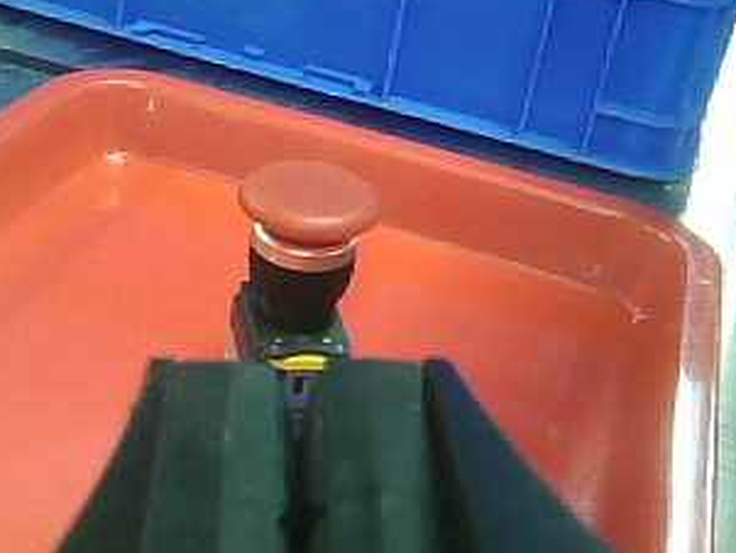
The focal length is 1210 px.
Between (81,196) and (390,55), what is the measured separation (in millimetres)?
170

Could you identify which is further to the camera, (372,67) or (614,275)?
(372,67)

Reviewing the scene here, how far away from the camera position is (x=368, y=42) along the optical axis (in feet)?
1.80

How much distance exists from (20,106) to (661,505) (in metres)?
0.27

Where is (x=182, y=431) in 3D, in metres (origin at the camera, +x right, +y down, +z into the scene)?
(-0.016, 0.013, 0.103)

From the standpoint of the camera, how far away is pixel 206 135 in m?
0.47

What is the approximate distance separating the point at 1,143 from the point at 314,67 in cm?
18.6

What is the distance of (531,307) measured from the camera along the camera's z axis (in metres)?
0.44

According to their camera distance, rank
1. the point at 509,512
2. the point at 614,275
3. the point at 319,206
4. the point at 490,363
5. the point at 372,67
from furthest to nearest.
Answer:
the point at 372,67 → the point at 614,275 → the point at 490,363 → the point at 319,206 → the point at 509,512

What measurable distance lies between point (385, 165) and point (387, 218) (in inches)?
0.83

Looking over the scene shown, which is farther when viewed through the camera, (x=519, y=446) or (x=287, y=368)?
(x=519, y=446)

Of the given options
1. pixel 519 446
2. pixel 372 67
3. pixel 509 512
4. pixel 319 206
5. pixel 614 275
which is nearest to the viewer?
pixel 509 512

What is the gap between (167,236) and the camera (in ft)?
1.43

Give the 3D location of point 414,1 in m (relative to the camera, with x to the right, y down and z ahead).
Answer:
(0.021, -0.123, 0.533)

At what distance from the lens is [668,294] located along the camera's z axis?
422 millimetres

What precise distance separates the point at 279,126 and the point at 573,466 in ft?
0.58

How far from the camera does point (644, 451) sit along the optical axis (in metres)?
0.35

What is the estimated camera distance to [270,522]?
0.303 ft

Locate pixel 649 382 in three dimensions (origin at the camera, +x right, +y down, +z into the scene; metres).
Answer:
(0.085, 0.032, 0.381)

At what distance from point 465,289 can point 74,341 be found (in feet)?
0.47

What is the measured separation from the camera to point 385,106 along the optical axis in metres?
0.55

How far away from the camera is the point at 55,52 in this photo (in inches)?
22.31

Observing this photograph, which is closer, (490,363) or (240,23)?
(490,363)
